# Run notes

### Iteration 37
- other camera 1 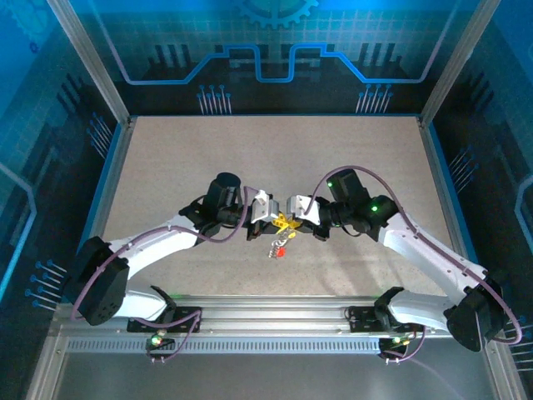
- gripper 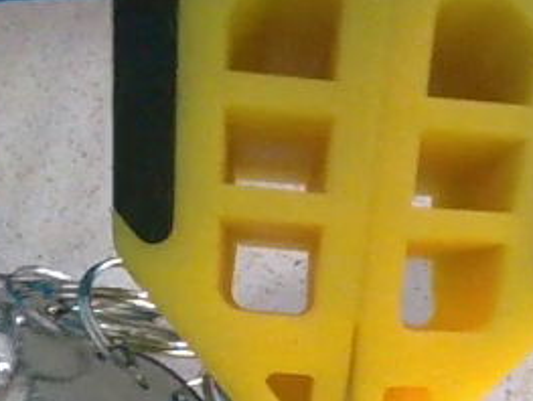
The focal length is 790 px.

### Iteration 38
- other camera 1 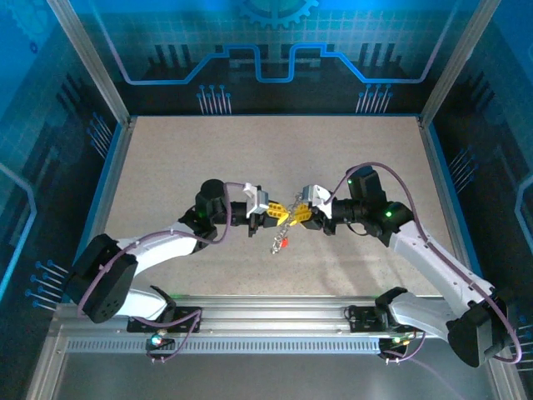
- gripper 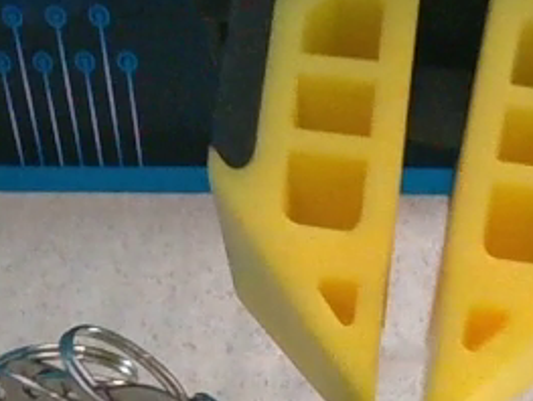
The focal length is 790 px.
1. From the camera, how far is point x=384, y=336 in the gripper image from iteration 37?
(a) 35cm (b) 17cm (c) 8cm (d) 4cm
(c)
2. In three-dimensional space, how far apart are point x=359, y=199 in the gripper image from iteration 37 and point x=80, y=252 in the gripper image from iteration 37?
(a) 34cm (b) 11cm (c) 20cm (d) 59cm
(a)

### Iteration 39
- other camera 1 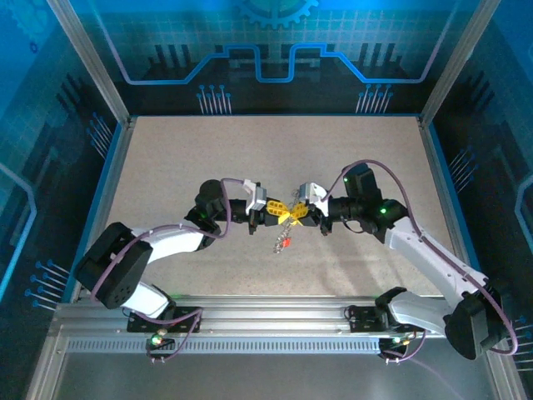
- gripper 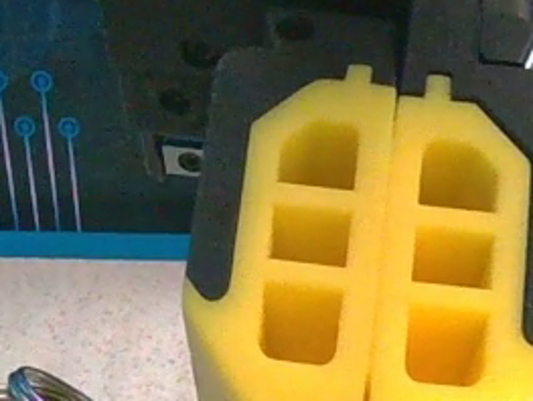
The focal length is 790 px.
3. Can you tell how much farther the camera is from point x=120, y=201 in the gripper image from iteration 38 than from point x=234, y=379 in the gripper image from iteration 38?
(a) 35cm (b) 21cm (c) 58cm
(b)
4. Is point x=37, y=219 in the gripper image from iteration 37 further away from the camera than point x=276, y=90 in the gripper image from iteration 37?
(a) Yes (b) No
(a)
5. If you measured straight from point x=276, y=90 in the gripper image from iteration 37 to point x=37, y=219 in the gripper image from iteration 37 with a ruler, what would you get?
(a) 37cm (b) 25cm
(a)
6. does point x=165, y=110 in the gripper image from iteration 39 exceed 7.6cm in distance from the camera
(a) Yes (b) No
(a)
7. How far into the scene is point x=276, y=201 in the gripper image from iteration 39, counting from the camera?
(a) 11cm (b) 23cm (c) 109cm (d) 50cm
(a)
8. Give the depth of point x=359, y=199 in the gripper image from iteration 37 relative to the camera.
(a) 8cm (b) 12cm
(a)
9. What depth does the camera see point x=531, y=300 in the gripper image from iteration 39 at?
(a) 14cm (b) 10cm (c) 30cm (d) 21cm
(b)
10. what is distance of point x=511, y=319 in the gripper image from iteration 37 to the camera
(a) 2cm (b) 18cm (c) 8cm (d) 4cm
(c)
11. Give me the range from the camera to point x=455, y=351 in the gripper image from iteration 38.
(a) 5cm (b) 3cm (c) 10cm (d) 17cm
(c)
